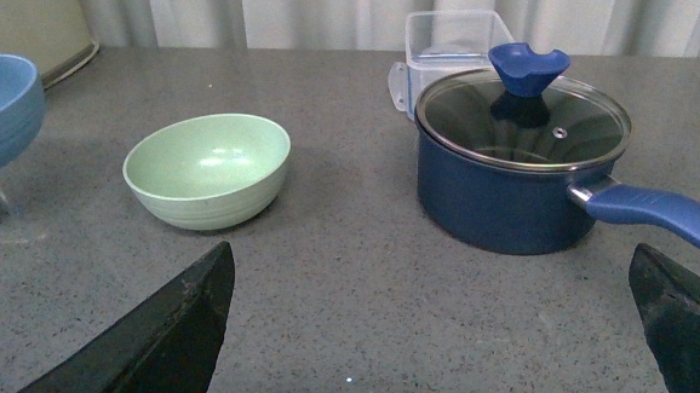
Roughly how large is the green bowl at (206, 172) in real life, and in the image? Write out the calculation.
Physical size ≈ 12.4 cm
Edges: (122, 171), (285, 171)
Size in the image = 285 − 122 = 163 px
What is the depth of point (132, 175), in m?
0.378
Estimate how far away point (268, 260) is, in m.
0.368
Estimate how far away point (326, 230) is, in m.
0.398
